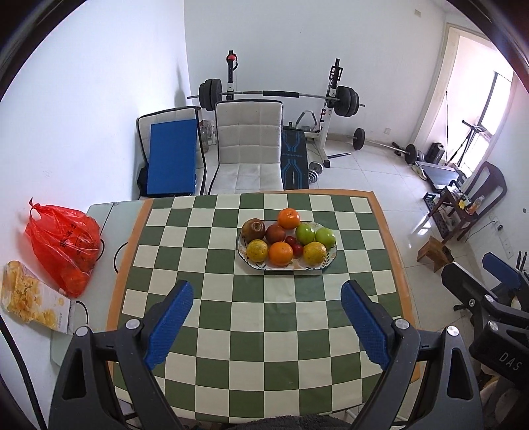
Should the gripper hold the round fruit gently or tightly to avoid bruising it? Gently
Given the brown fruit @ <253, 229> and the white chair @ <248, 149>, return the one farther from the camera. white chair
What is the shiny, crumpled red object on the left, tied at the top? It is a red plastic bag.
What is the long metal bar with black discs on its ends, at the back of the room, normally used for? It is used for lifting weights to build strength.
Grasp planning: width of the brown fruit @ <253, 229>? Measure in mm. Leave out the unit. 66
